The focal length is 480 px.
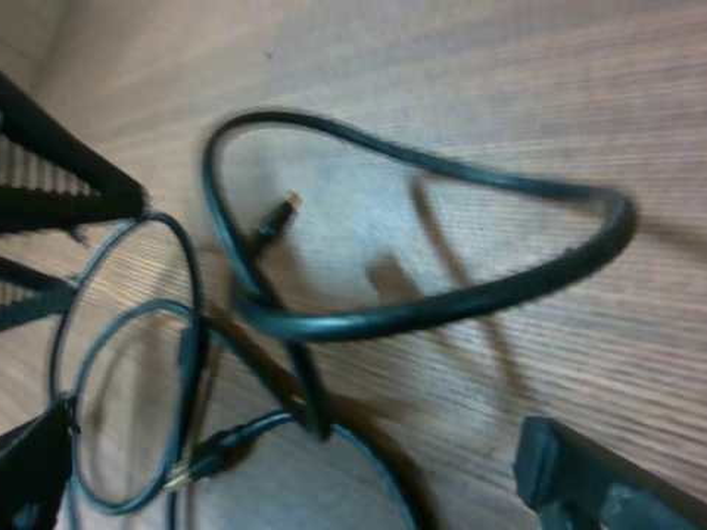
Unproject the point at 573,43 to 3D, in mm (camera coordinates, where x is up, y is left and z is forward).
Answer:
(74, -73, 167)

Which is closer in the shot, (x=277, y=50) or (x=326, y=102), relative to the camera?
(x=326, y=102)

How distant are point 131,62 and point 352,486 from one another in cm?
40.2

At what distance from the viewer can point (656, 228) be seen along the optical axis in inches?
5.38

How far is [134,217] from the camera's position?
179mm

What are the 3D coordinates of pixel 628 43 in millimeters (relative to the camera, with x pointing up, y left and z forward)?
(69, -84, 157)

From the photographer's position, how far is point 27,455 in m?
0.074

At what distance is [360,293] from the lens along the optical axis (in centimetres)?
18.5

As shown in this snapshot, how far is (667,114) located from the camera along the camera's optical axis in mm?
144

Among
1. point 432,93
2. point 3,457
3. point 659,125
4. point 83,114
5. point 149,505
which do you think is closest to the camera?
point 3,457

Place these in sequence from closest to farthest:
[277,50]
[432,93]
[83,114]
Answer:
[432,93], [277,50], [83,114]

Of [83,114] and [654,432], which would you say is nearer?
[654,432]

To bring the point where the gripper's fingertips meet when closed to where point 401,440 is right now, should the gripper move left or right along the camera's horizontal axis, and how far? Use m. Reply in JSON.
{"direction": "right", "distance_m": 0.026}

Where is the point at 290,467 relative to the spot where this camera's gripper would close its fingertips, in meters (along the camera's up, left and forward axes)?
(-0.042, 0.013, 0.084)

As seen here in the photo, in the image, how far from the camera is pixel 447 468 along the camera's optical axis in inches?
5.79

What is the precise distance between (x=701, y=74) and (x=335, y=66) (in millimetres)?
148

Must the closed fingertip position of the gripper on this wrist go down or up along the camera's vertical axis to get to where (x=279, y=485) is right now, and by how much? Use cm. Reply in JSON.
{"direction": "down", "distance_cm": 4.9}

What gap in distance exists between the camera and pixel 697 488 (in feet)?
0.381

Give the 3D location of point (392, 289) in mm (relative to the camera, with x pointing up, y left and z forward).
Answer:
(-9, -14, 177)

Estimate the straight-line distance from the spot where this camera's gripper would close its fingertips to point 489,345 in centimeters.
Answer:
7.8

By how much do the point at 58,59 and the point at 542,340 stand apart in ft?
2.171

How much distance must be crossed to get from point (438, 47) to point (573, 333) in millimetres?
128

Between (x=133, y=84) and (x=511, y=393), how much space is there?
38.5 cm

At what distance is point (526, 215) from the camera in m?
0.158

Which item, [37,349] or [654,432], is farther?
[37,349]

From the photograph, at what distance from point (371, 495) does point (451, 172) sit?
0.376 ft

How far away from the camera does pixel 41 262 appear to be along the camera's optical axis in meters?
0.385
